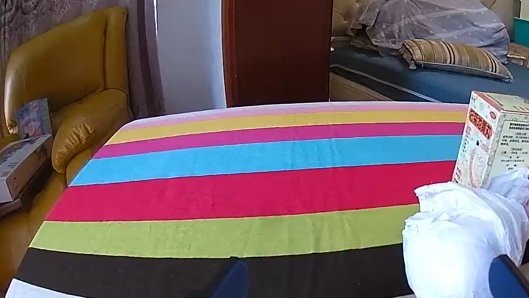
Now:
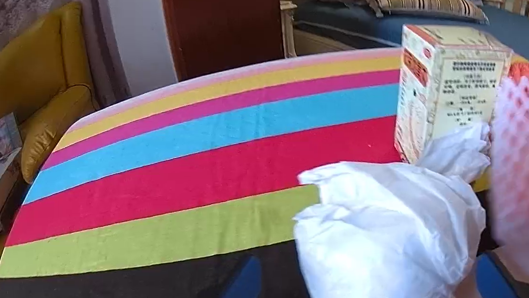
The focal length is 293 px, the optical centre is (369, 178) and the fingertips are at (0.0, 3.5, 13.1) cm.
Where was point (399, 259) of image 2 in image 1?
[484, 246]
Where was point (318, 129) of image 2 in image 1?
[389, 164]
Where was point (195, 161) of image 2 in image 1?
[277, 178]
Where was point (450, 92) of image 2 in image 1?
[505, 144]
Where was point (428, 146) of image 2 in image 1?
[487, 182]
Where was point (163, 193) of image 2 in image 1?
[246, 200]
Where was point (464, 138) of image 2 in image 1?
[514, 177]
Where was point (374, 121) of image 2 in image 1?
[438, 163]
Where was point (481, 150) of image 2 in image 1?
[526, 186]
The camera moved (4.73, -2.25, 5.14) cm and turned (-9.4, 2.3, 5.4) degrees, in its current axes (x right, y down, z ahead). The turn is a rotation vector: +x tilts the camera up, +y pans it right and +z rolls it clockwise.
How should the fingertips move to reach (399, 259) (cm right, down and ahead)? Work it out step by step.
Same point in image 1: (484, 246)
Lens distortion: too large to triangulate
Depth by eye ~ 10.2 cm
Right of the camera = (x - centre x) * depth / focal length = (399 - 369) * 10.2 / 293 = 1.0 cm
Down from the camera = (y - centre y) * depth / focal length = (259 - 178) * 10.2 / 293 = 2.8 cm
Offset = (right, down, depth) - fingertips = (1.0, 2.8, 10.2) - (0.0, 3.5, 13.1) = (1.0, -0.7, -2.9) cm
Is that point where the fingertips would close? maybe
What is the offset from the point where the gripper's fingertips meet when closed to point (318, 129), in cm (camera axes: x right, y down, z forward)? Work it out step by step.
Same point in image 1: (389, 164)
Lens distortion: small
Corrected for the turn = (389, 164) rotated by (9.4, -2.3, -5.4) degrees = (374, 114)
Shift in x = 374 - 318 = 56 px
Pixels from centre = 374 - 369 = 5 px
Depth = (focal length * move right - pixels from centre * move ahead) / shift = (293 * 4.73 - 5 * 5.14) / 56 = (1385.89 - 25.7) / 56 = 1360.19 / 56 = 24.3 cm
Right of the camera ~ -4.3 cm
Down from the camera ~ -4.2 cm
Offset = (right, down, depth) - fingertips = (-4.3, -4.2, 24.3) - (0.0, 3.5, 13.1) = (-4.3, -7.7, 11.2) cm
Is that point where the fingertips would close? no
